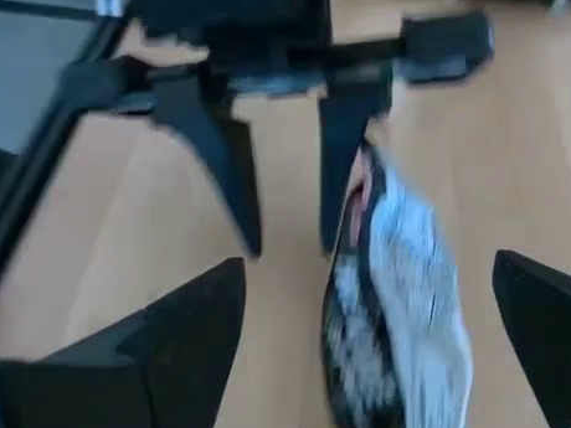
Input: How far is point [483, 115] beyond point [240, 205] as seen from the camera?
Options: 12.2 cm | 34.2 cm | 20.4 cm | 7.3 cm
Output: 12.2 cm
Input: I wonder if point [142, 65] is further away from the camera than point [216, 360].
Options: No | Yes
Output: Yes
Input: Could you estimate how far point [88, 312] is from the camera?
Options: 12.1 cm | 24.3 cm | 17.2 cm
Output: 24.3 cm
